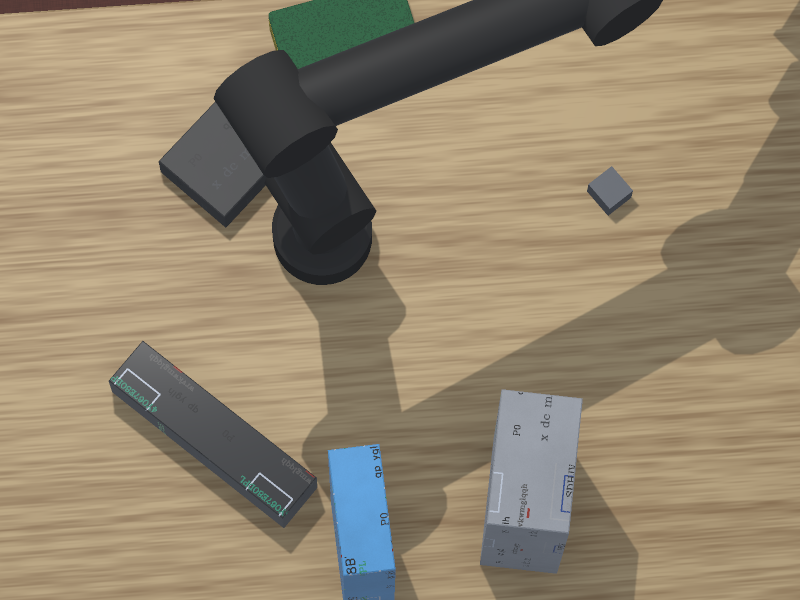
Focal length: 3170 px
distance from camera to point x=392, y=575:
2.2 m
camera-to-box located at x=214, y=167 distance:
2.5 m
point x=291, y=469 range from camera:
2.4 m
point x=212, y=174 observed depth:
2.5 m
